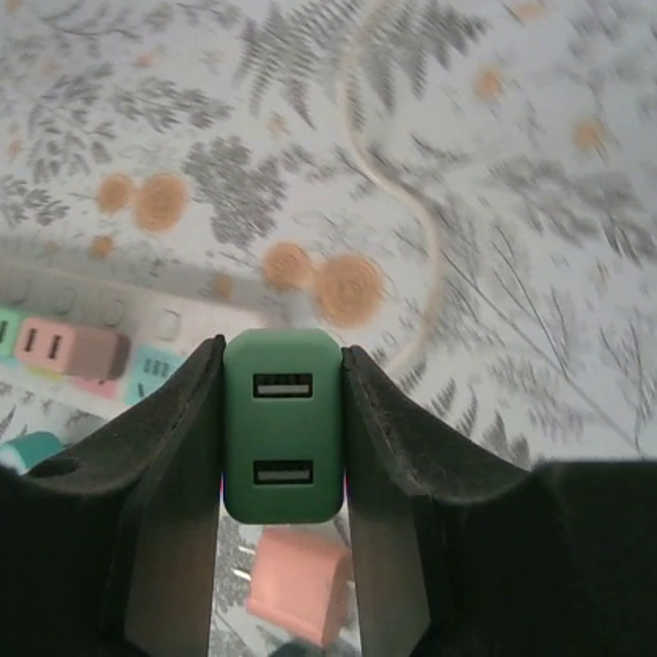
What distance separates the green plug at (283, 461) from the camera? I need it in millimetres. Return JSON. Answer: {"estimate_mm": 128}
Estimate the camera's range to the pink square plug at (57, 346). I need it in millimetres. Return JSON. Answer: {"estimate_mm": 318}
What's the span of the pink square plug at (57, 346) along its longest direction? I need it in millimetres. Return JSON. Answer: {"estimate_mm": 59}
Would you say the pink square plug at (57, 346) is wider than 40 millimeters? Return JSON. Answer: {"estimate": false}
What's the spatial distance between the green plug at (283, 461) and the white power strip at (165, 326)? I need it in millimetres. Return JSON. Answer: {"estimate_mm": 228}
